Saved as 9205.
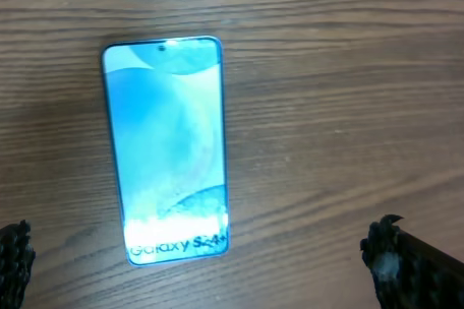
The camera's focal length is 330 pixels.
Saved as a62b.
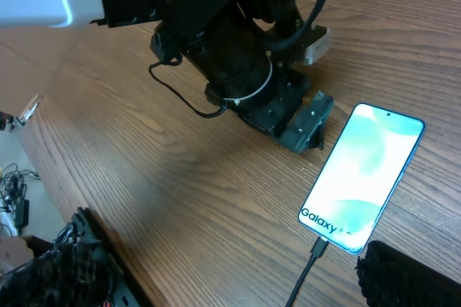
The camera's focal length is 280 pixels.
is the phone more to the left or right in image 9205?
Left.
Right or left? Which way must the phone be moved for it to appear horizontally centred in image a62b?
Left.
